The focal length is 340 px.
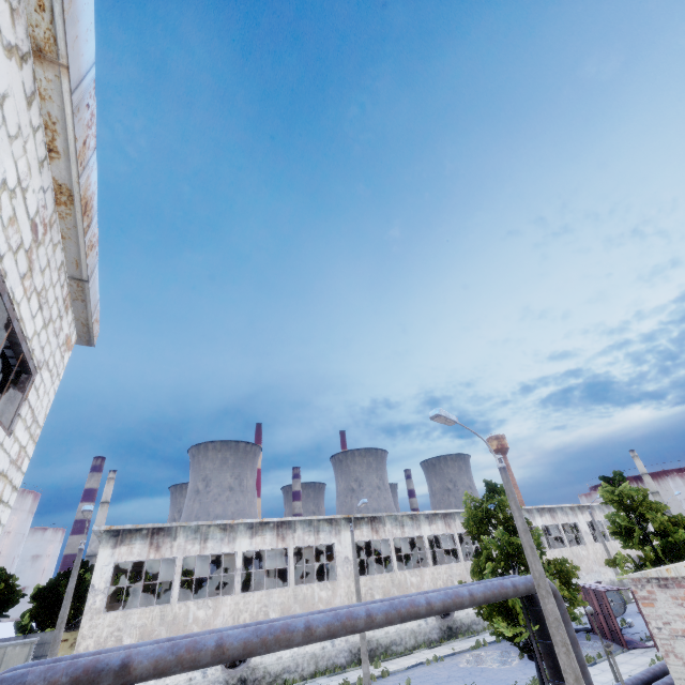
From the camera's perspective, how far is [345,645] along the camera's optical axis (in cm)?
2567

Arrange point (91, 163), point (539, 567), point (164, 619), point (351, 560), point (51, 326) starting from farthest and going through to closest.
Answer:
1. point (351, 560)
2. point (164, 619)
3. point (539, 567)
4. point (51, 326)
5. point (91, 163)

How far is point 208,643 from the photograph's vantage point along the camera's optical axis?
7.84m

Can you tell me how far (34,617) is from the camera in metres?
36.3

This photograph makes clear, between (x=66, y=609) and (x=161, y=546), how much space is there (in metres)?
6.67

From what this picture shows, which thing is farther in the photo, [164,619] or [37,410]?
[164,619]

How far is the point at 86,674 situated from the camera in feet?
22.1

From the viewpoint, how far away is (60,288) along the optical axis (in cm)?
557

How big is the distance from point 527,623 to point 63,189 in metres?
19.2

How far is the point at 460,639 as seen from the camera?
29.3 meters

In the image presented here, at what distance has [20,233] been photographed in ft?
12.8

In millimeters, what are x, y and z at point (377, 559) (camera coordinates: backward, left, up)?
(-54156, -5500, -34271)

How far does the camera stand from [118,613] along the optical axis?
21.0m

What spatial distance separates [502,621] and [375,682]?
514 inches

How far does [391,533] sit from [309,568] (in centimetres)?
1410

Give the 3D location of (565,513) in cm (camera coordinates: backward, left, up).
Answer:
(-4497, -2930, -2241)

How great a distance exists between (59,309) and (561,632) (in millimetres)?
13319

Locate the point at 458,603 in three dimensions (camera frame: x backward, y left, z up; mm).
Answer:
(-11133, -3775, -8471)

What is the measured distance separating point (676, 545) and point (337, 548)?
22.9 m

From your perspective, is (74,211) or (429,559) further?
(429,559)

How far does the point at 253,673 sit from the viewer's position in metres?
22.4

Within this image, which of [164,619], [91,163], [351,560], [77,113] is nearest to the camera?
[77,113]

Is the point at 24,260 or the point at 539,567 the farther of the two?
the point at 539,567
